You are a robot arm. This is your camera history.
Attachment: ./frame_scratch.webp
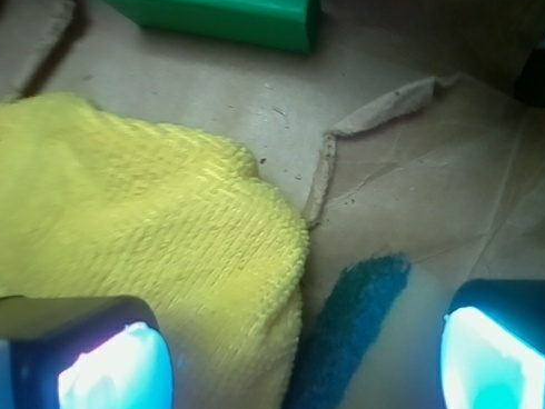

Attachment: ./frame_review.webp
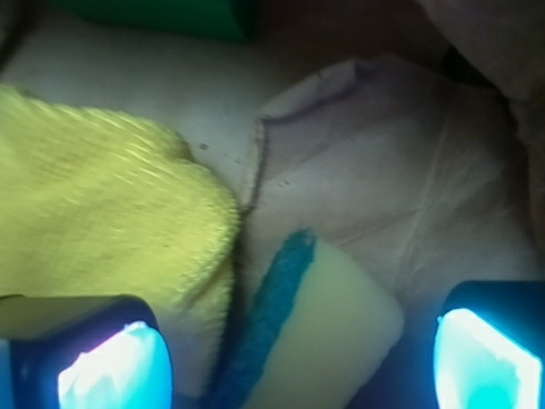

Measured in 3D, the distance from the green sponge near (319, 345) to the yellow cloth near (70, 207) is 6.2 centimeters.
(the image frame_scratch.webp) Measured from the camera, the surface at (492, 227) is 10.1 centimeters away.
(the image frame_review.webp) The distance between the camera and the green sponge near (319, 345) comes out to 7.8 centimeters.
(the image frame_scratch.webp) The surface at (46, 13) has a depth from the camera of 11.9 centimeters.
